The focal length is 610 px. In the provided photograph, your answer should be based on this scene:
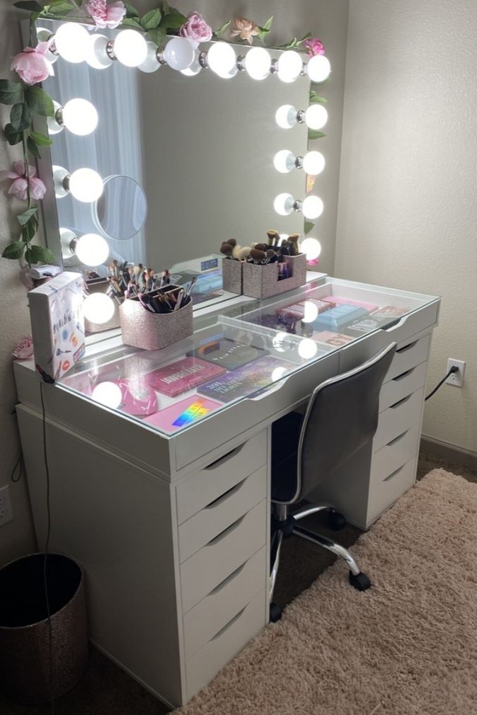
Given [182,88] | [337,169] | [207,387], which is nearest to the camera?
[207,387]

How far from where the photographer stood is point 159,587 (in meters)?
1.35

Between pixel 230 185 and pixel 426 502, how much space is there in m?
1.27

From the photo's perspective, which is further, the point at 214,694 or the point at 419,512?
the point at 419,512

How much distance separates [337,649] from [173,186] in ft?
4.39

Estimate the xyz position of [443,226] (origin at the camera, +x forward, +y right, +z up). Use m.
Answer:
(2.27, 0.76, 0.49)

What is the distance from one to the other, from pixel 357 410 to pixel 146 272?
67 centimetres

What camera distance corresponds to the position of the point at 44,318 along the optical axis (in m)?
1.30

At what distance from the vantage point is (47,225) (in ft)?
4.92

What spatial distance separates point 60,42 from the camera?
4.46 feet

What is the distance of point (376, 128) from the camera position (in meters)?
2.35

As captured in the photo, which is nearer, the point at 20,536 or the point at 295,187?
the point at 20,536

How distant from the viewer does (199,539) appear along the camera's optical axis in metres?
1.35

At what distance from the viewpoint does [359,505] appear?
2.01 metres

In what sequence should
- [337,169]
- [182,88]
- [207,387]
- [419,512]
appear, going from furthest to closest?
[337,169], [419,512], [182,88], [207,387]

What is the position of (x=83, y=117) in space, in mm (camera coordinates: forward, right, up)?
(1460, -368, 571)

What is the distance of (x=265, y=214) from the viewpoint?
7.06 feet

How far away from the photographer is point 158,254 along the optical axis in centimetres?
179

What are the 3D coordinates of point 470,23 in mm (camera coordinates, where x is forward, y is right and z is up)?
(2029, 772, 1112)

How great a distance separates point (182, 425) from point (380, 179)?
158cm

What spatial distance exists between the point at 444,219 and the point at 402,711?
1.61 metres

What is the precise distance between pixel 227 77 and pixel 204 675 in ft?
5.40

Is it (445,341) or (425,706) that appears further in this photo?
(445,341)
